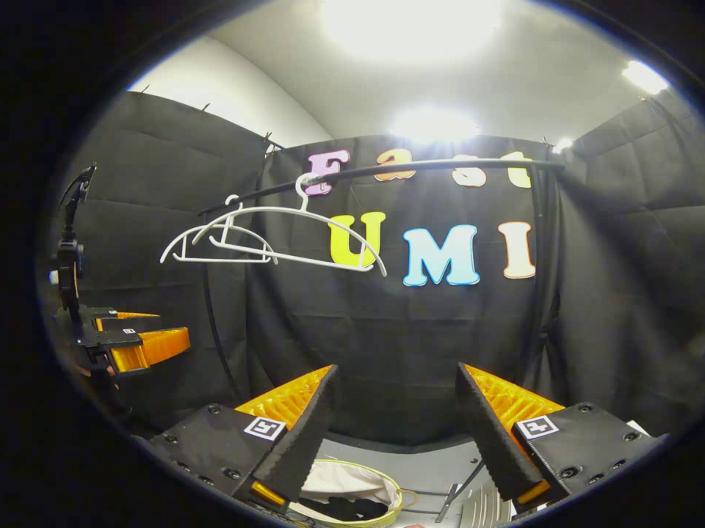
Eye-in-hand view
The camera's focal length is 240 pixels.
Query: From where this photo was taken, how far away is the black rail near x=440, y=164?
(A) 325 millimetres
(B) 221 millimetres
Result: (A)
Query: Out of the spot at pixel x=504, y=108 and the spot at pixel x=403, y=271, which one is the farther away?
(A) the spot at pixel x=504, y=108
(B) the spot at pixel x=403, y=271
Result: (A)
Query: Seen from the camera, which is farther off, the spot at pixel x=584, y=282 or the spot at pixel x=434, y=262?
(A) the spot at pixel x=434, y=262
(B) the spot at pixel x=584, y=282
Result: (A)
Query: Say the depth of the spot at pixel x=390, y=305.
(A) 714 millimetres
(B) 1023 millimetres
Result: (B)
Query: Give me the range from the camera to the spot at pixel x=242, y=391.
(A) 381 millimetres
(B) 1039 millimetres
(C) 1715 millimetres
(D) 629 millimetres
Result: (B)
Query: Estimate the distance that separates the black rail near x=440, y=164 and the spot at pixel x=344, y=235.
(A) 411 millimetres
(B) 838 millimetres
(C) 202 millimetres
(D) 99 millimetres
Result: (B)
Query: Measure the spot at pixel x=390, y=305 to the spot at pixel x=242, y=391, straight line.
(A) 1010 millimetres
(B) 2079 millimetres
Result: (A)
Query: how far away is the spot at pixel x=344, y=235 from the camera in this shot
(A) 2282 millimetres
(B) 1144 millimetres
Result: (B)
